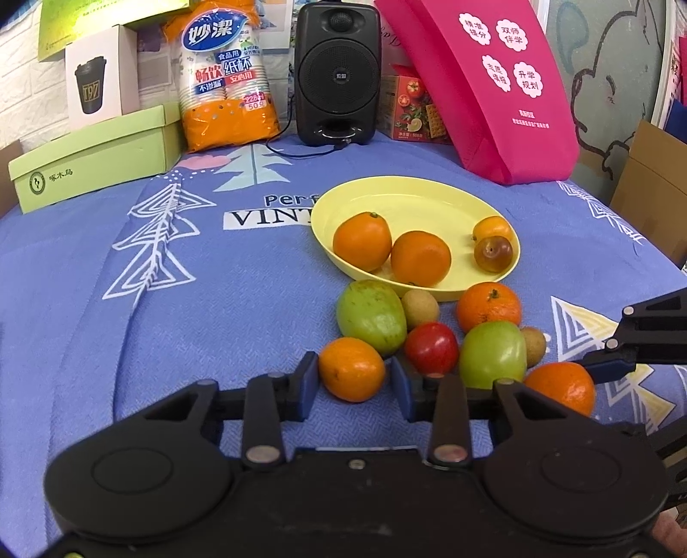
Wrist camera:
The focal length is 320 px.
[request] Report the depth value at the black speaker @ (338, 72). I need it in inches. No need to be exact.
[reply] 15
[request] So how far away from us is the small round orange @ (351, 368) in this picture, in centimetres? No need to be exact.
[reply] 14
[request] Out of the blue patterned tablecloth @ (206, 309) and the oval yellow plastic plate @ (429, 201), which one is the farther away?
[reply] oval yellow plastic plate
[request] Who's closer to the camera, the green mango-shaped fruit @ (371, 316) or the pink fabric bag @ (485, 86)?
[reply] green mango-shaped fruit
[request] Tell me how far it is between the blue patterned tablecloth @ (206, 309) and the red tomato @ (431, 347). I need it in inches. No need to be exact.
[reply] 5
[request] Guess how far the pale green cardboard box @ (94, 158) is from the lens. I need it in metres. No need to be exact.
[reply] 0.30
